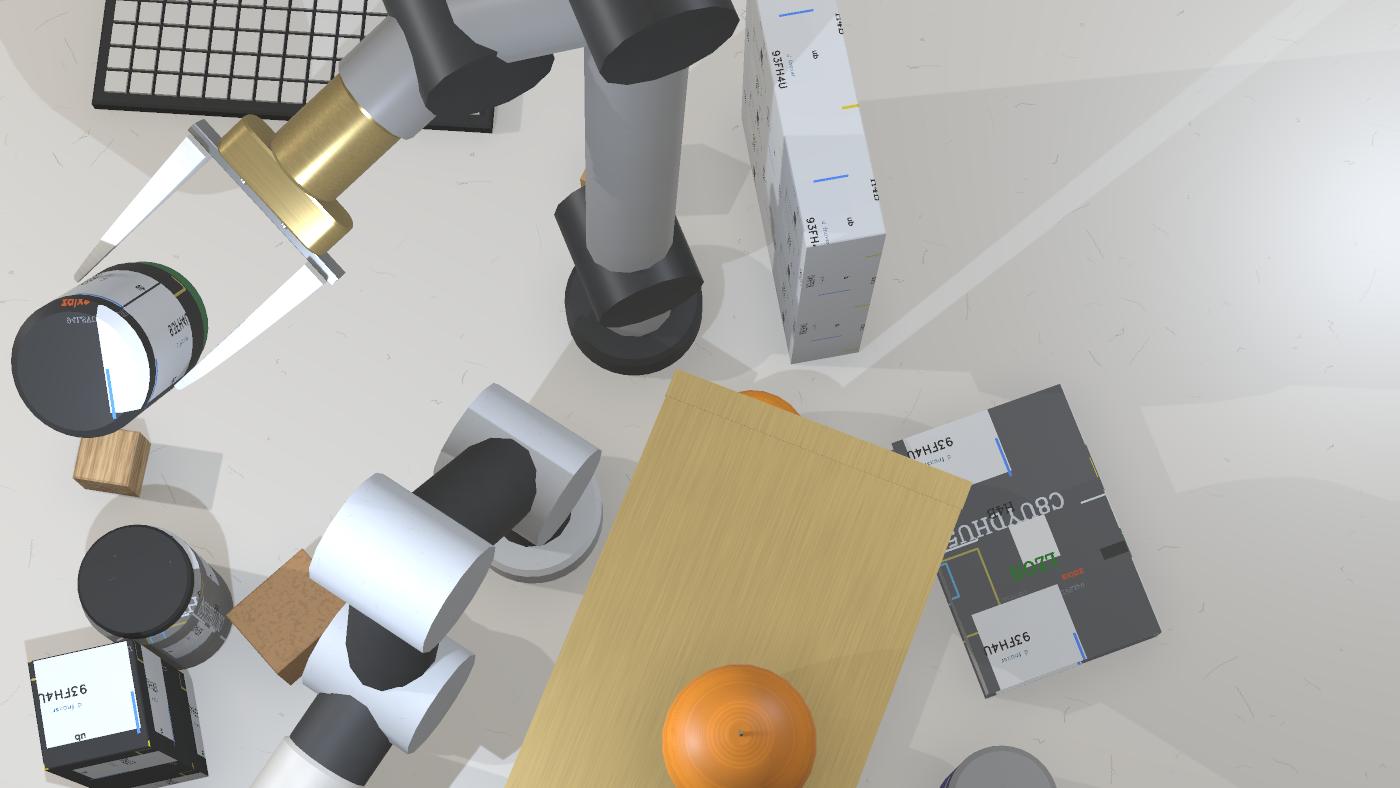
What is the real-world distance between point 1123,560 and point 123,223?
0.74 meters

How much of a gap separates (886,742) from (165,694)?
0.50 metres

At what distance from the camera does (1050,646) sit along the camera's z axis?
173.9 centimetres

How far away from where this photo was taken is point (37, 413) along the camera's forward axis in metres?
1.41

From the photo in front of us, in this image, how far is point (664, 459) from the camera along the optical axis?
1.39 m

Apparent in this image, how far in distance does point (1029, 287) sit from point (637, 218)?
41.2 centimetres

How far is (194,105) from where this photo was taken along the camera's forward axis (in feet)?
6.08

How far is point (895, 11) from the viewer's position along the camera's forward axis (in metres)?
1.89

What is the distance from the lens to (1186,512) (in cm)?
178.9

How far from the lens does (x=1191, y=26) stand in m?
1.88

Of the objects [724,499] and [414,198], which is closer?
[724,499]

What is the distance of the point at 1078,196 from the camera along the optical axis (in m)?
1.85

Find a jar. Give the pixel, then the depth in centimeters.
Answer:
(109, 348), 139.1 centimeters

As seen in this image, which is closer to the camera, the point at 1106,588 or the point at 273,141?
the point at 273,141

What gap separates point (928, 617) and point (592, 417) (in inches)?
11.17

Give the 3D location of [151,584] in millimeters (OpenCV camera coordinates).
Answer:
(-362, 126, 1630)

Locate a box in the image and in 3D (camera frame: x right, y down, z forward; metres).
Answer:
[811, 174], at (0.070, -0.138, 1.555)

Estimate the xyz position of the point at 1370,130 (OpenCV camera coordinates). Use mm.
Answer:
(505, -199, 1862)

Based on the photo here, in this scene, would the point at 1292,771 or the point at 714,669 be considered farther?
the point at 1292,771
